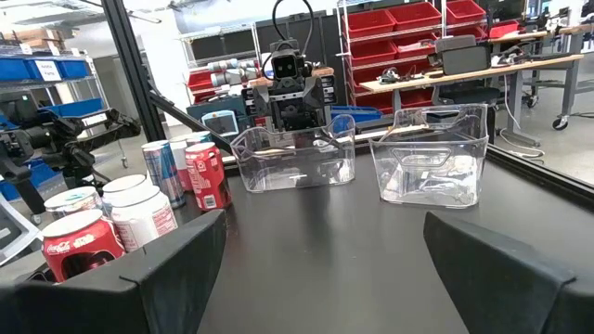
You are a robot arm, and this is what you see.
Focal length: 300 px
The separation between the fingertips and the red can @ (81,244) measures 30 cm.
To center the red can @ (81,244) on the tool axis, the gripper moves 23 cm left and 12 cm down.
